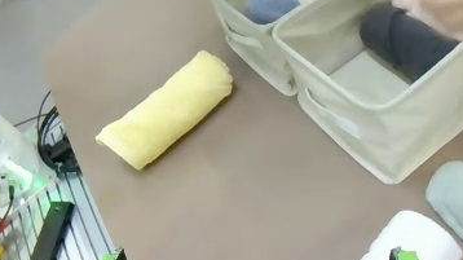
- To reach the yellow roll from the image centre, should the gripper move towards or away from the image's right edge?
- away from
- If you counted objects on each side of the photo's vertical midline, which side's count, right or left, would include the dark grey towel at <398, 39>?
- right
